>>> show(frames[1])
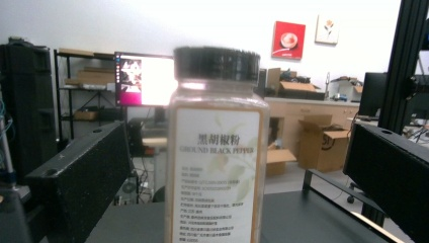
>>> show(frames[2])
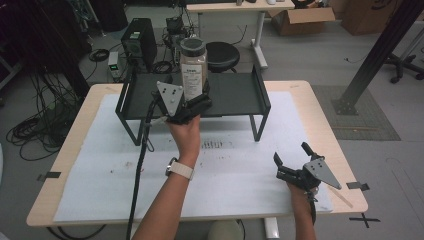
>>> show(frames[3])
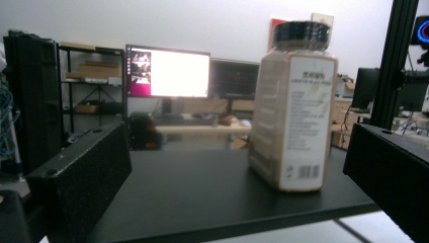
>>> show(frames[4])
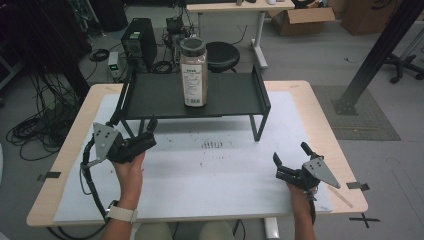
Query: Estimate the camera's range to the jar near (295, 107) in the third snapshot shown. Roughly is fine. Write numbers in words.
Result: twenty-three centimetres
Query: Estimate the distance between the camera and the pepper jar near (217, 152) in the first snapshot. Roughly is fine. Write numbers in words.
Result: fourteen centimetres
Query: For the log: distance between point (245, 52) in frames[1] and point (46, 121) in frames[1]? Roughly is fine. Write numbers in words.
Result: two hundred thirty-two centimetres
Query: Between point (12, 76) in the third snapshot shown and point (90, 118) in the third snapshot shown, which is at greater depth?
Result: point (90, 118) in the third snapshot shown
